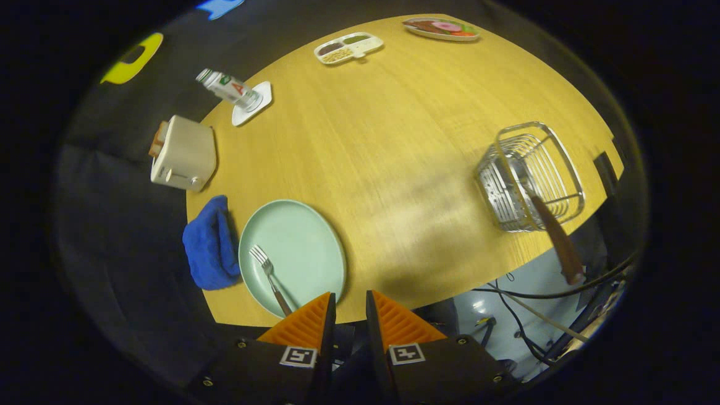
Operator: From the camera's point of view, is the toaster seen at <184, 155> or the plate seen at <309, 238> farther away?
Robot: toaster
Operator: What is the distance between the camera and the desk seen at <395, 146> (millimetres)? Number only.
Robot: 277
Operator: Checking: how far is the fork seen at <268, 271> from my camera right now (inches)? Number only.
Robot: 11.4
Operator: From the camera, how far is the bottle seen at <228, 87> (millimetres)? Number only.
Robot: 318
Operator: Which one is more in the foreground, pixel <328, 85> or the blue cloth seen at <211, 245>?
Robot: blue cloth seen at <211, 245>
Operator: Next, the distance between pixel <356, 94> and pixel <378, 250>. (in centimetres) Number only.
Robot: 31.1
